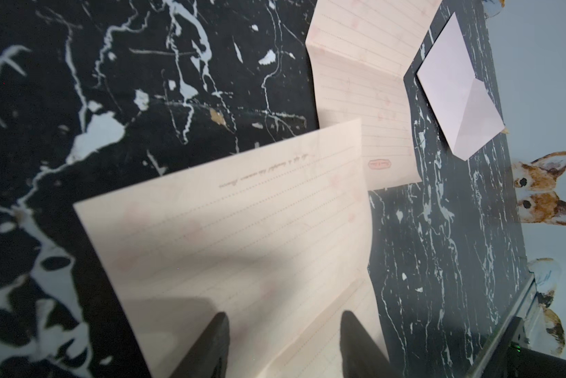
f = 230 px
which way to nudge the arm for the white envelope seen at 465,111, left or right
right
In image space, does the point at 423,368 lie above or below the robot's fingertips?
below
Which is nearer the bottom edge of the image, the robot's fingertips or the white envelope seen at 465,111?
the robot's fingertips
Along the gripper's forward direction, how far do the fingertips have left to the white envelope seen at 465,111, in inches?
11.7 in
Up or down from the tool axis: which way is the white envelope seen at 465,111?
up
